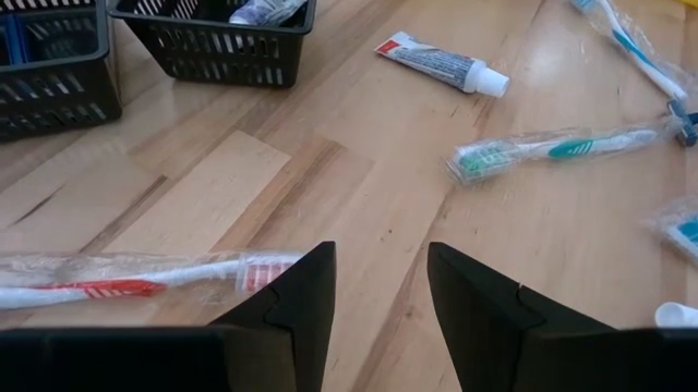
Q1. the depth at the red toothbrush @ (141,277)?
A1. around 15.6 centimetres

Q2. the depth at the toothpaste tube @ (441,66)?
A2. around 25.8 centimetres

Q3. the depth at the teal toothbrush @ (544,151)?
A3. around 22.9 centimetres

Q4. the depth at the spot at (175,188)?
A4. around 19.5 centimetres

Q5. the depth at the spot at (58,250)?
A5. around 17.0 centimetres

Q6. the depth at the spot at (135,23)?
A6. around 19.3 centimetres

